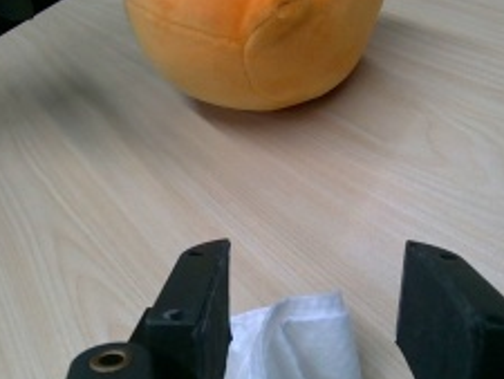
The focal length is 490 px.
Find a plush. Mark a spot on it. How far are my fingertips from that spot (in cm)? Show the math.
Where the fingertips would meet: at (307, 270), depth: about 11.2 cm
Plush: at (254, 37), depth: about 21.5 cm
Ahead = object depth - fingertip depth = 21.5 - 11.2 = 10.3 cm
Right of the fingertips: about -1.5 cm
Down from the fingertips: about -9.7 cm
Distance = sqrt(ahead^2 + right^2 + down^2) = sqrt(10.3^2 + (-1.5)^2 + (-9.7)^2) = 14.2 cm
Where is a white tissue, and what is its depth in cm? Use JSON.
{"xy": [294, 371], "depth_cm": 15.3}
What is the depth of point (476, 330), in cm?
6.9
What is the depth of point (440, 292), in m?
0.081
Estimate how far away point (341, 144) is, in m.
0.253
